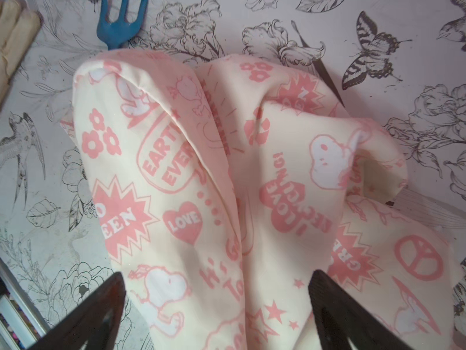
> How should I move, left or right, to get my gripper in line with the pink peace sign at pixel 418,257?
That's right.
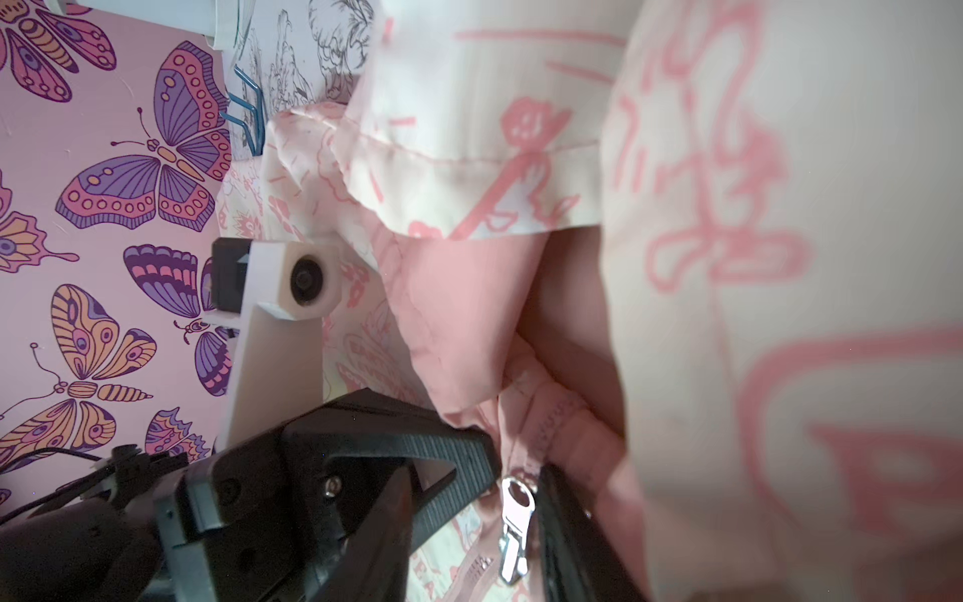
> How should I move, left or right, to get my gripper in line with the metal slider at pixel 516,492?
That's right.
